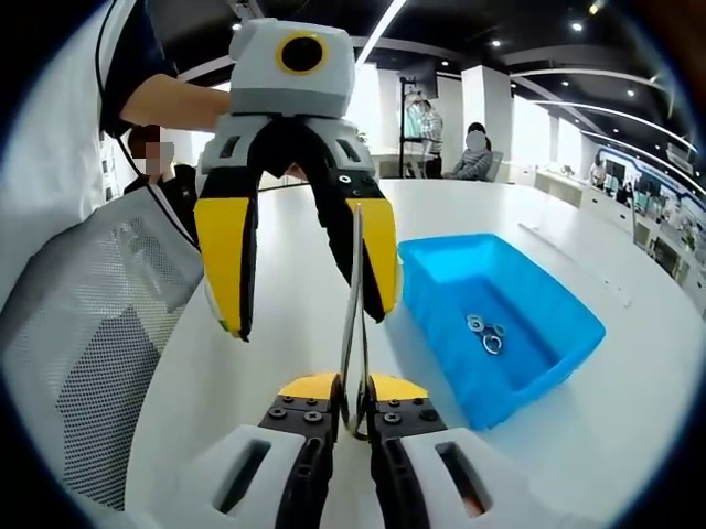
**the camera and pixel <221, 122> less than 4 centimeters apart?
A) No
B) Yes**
A

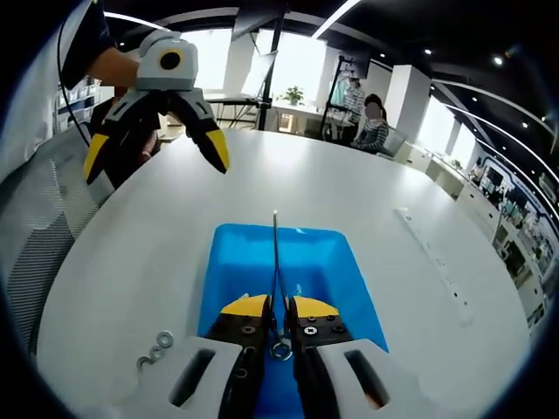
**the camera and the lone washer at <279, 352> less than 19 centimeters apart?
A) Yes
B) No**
A

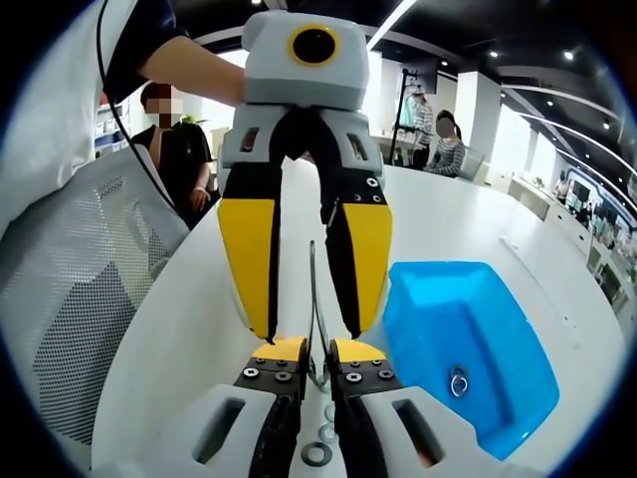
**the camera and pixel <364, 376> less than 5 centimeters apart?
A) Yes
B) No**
B

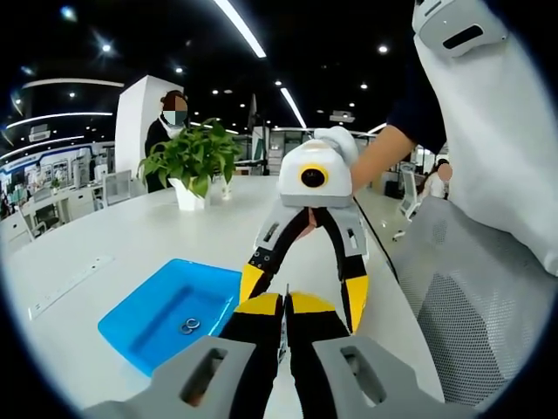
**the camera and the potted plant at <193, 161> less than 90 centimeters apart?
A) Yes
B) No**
A

